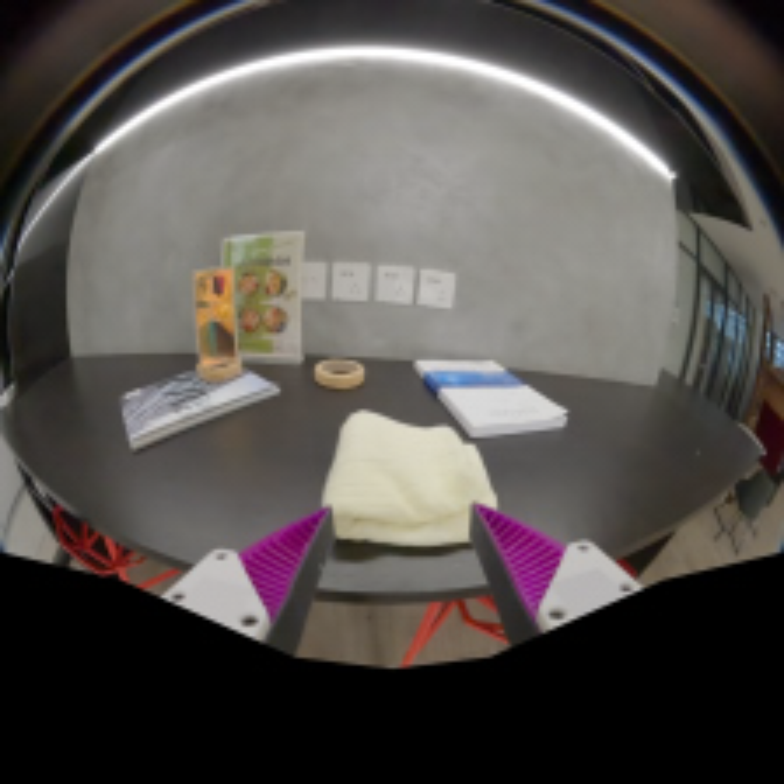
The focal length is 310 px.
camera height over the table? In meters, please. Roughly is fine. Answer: 0.25 m
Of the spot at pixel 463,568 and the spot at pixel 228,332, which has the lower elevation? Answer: the spot at pixel 463,568
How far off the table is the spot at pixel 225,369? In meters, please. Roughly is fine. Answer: 0.03 m
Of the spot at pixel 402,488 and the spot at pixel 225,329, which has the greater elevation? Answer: the spot at pixel 225,329
